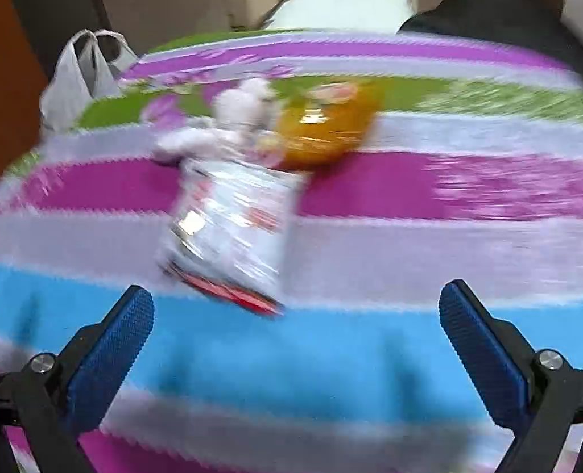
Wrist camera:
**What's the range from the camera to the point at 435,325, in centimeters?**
16.9

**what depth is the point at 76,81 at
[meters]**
0.534

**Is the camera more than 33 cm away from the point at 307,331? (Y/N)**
N

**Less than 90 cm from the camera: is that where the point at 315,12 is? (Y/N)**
N

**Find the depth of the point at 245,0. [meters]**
1.396

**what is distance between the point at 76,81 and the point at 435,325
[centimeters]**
70.3

